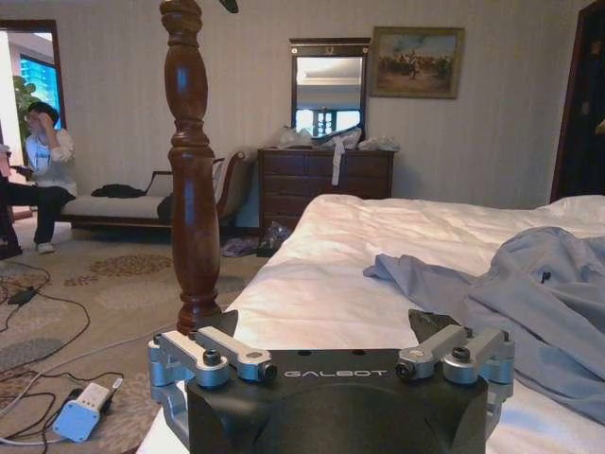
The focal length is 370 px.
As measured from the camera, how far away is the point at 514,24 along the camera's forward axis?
3.31m

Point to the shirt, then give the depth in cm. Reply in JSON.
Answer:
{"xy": [529, 294], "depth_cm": 39.7}

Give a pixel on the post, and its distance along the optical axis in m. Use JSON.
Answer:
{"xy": [191, 170], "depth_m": 0.723}

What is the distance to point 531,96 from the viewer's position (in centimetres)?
340.6

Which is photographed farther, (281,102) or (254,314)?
(281,102)

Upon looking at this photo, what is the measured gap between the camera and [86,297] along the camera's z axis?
2133 millimetres

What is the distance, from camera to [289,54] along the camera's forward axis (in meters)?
3.52

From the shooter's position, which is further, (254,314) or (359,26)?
(359,26)

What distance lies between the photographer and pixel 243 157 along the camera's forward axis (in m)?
3.02

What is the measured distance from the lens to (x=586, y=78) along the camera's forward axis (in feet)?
10.41

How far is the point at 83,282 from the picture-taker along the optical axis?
93.54 inches

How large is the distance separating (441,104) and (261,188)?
186.6 centimetres

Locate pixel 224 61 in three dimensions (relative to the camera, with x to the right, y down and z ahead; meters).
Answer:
(-0.770, -1.640, 3.584)

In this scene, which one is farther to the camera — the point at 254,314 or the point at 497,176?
the point at 497,176

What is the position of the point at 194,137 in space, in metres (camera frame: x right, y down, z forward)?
(-0.213, -0.183, 0.721)

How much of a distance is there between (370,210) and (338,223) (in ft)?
1.25

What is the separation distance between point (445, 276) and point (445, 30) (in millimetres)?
3521

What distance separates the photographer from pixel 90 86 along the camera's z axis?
3.75 metres

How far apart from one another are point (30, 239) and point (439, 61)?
405.3cm
